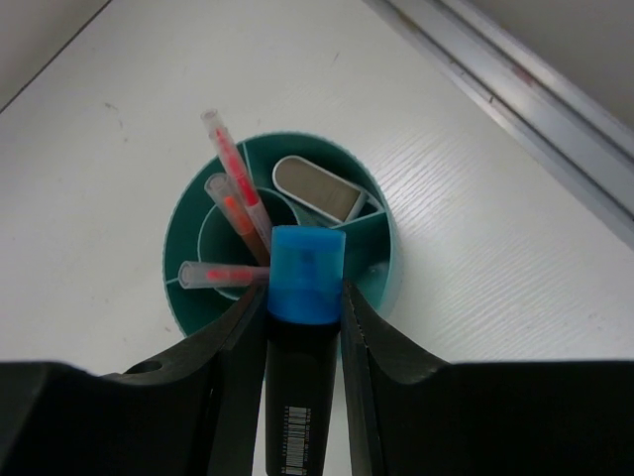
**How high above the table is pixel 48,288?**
0.0 cm.

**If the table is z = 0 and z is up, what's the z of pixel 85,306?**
0.0 cm.

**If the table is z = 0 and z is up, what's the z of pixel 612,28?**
1.9 cm.

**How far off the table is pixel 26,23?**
3.2 cm.

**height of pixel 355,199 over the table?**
5.7 cm.

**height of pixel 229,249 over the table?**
9.8 cm.

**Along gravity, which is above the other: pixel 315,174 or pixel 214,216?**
Pixel 214,216.

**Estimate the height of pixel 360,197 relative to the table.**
5.6 cm.

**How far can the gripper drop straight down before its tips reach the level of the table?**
16.0 cm.

